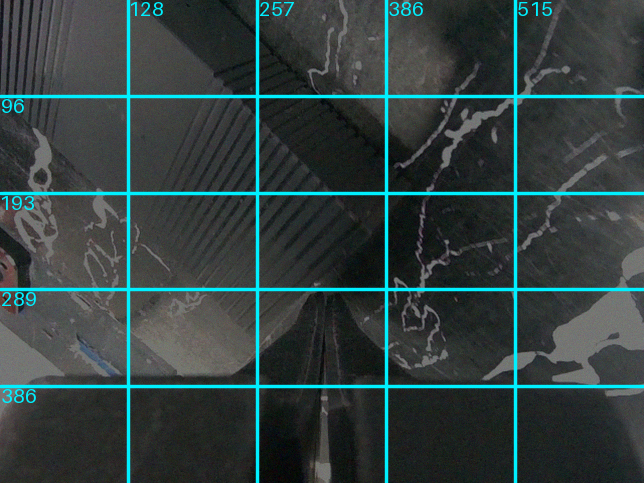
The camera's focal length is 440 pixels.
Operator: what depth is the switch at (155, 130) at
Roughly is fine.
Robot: ~4 in
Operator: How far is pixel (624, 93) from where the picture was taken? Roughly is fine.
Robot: ~3 in
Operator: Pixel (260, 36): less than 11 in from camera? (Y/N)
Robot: Y
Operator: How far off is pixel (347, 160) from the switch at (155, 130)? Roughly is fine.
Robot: ~2 in
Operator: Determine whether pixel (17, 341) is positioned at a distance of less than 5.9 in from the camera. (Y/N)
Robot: N
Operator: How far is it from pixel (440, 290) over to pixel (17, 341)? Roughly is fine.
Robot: ~14 in
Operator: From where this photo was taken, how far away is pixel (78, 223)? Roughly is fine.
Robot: ~8 in
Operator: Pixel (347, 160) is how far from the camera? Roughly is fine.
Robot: ~4 in
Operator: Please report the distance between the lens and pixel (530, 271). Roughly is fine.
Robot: ~5 in
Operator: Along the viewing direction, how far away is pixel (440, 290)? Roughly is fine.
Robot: ~5 in
